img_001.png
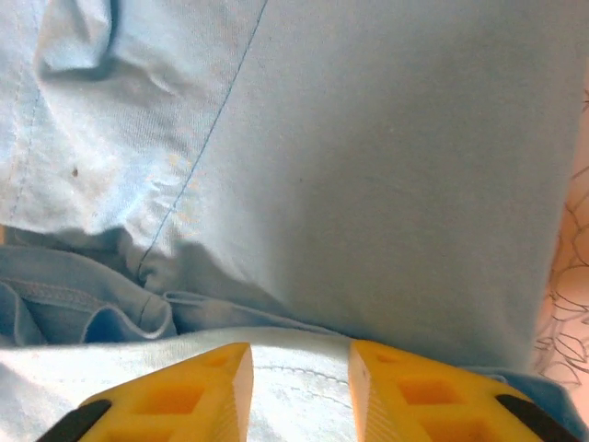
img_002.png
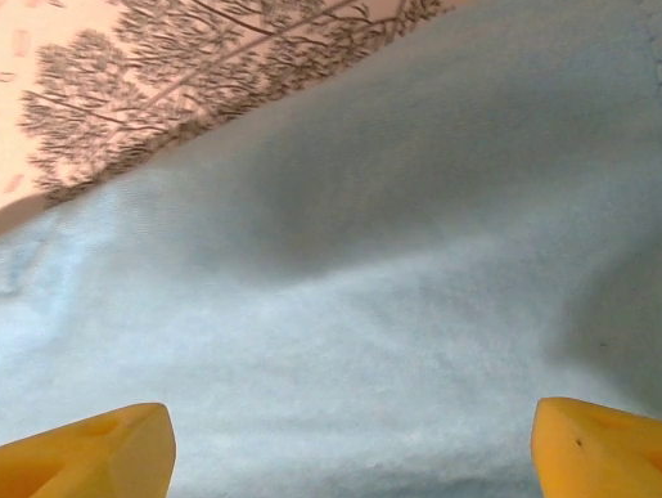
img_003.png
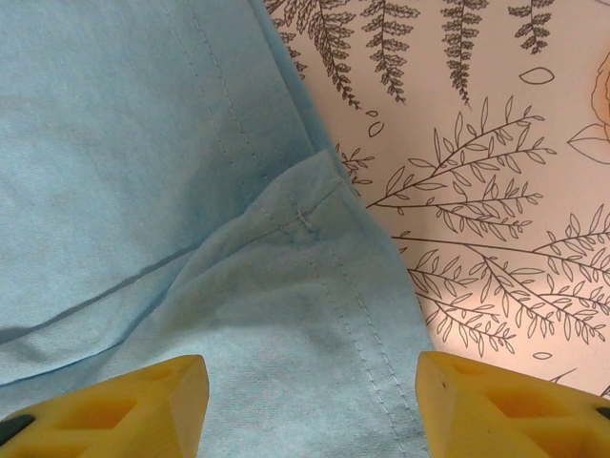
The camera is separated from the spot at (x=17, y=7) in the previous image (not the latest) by 0.14 metres.
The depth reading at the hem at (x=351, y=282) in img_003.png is 0.11 metres.
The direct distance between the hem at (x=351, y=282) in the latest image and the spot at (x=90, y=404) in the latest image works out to 0.07 metres.
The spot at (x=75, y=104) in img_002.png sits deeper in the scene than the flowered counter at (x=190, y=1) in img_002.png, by 0.02 metres.
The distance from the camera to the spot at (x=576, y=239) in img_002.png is 0.10 metres.
